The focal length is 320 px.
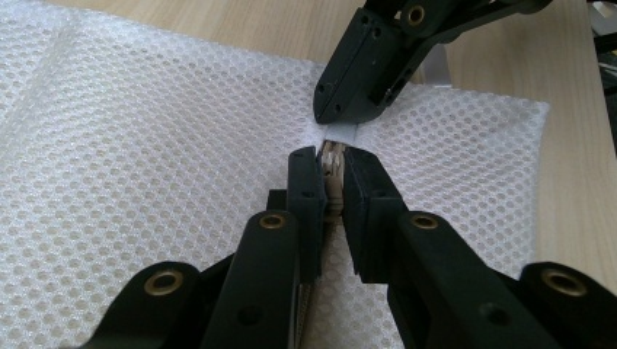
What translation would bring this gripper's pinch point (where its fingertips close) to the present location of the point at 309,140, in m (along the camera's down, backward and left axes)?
(-0.016, -0.015, 0.010)

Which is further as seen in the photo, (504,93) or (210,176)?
(504,93)

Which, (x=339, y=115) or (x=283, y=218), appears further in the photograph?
(x=339, y=115)

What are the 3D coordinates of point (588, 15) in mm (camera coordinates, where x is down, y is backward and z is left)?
(-90, -177, -158)

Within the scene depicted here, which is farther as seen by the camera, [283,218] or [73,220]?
[73,220]

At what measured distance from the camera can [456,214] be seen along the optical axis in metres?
0.122

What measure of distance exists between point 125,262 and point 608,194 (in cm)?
19.3

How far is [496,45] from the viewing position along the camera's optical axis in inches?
6.28

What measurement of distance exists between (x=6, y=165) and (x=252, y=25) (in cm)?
10.9

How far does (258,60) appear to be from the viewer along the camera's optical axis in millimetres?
138

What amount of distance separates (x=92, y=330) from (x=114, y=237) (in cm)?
2.8

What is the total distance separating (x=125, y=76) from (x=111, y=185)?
0.047 metres

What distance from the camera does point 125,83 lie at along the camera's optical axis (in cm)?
12.6

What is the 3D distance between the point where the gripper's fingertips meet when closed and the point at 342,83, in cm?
3.5

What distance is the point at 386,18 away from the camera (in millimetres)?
101

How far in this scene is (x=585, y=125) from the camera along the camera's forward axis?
0.484ft

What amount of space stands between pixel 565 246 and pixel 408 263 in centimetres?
9.9

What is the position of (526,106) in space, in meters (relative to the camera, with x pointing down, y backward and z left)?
(-0.031, -0.143, -0.099)

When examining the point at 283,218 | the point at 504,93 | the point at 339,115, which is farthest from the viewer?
the point at 504,93

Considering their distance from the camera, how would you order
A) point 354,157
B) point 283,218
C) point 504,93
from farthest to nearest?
point 504,93
point 354,157
point 283,218

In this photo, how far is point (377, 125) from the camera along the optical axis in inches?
5.22

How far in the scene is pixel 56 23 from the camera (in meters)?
0.131

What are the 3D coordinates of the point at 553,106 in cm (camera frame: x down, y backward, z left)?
(-3.2, -14.9, -11.7)

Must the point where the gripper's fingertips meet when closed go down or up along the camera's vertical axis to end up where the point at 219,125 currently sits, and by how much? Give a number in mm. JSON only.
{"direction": "up", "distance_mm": 21}

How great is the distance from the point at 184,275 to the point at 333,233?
5.1cm

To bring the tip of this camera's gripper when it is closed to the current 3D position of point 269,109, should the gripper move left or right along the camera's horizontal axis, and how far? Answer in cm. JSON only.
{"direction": "left", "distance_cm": 2.6}

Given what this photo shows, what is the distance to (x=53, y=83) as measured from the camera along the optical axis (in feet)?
0.398
